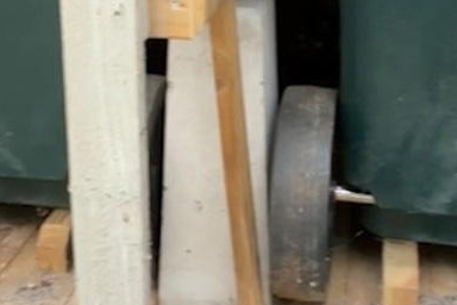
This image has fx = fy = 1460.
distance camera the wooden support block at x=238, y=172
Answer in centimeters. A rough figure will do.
190 centimeters
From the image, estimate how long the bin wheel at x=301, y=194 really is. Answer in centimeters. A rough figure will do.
29 centimeters
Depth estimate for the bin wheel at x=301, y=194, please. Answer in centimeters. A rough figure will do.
195 centimeters
